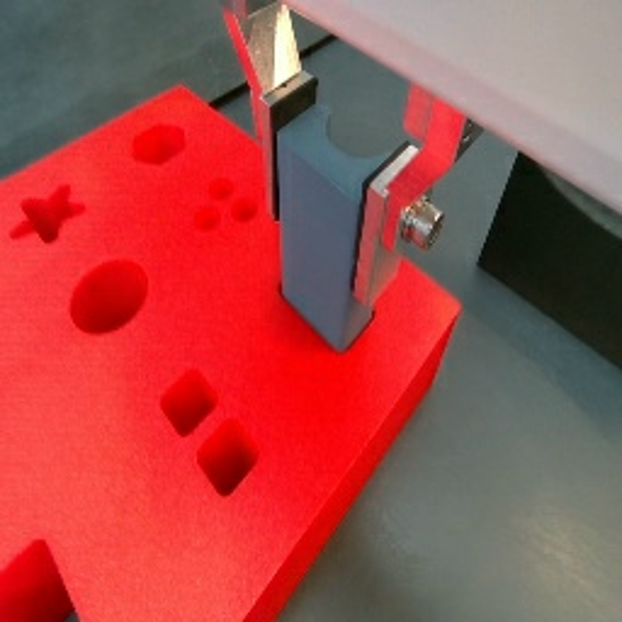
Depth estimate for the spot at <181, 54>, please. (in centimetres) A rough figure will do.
~34cm
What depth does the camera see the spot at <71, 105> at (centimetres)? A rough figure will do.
~29cm
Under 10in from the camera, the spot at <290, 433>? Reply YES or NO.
YES
